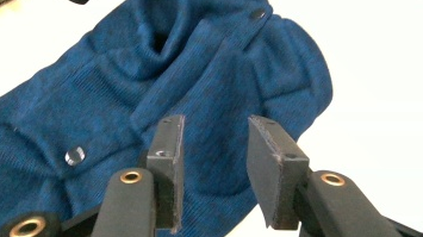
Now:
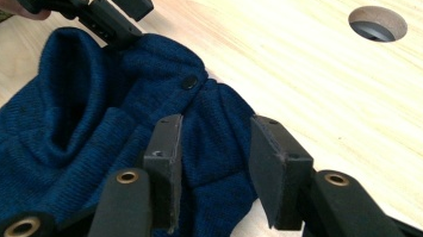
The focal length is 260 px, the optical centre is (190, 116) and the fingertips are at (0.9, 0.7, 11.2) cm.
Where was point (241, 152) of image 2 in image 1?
[306, 74]
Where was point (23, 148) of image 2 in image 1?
[111, 63]
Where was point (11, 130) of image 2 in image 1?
[99, 48]
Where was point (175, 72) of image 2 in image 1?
[244, 5]
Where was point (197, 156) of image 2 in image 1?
[268, 73]
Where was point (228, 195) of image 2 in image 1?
[296, 106]
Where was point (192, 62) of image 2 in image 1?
out of view
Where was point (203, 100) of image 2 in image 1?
[270, 29]
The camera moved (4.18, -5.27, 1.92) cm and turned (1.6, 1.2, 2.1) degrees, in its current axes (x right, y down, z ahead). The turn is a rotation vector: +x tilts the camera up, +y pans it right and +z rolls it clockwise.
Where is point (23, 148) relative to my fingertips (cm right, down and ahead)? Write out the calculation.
In image 1: (111, 63)
Lens distortion: small
Corrected for the turn = (111, 63) rotated by (-1.6, -1.2, -2.1) degrees = (104, 73)
Shift in x = 104 − 23 = 81 px
Pixels from centre = 104 − 190 = -86 px
Depth = (focal length × move right − pixels from centre × move ahead) ÷ shift = (260 × 4.18 − (-86) × 1.92) ÷ 81 = (1086.8 − (-165.12)) ÷ 81 = 1251.92 ÷ 81 = 15.5 cm
Right of the camera = (x − centre x) × depth ÷ focal length = (23 − 190) × 15.5 ÷ 260 = -10.0 cm
Down from the camera = (y − centre y) × depth ÷ focal length = (148 − 116) × 15.5 ÷ 260 = 1.9 cm
Offset = (right, down, depth) − fingertips = (-10.0, 1.9, 15.5) − (0.9, 0.7, 11.2) = (-10.9, 1.2, 4.3) cm
Between the fingers? no
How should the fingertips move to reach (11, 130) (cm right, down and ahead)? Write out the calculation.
In image 1: (99, 48)
Lens distortion: small
Corrected for the turn = (99, 48) rotated by (-1.6, -1.2, -2.1) degrees = (91, 59)
Shift in x = 91 − 11 = 80 px
Pixels from centre = 91 − 190 = -99 px
Depth = (focal length × move right − pixels from centre × move ahead) ÷ shift = (260 × 4.18 − (-99) × 1.92) ÷ 80 = (1086.8 − (-190.08)) ÷ 80 = 1276.88 ÷ 80 = 16.0 cm
Right of the camera = (x − centre x) × depth ÷ focal length = (11 − 190) × 16.0 ÷ 260 = -11.0 cm
Down from the camera = (y − centre y) × depth ÷ focal length = (130 − 116) × 16.0 ÷ 260 = 0.9 cm
Offset = (right, down, depth) − fingertips = (-11.0, 0.9, 16.0) − (0.9, 0.7, 11.2) = (-11.9, 0.2, 4.8) cm
Between the fingers? no
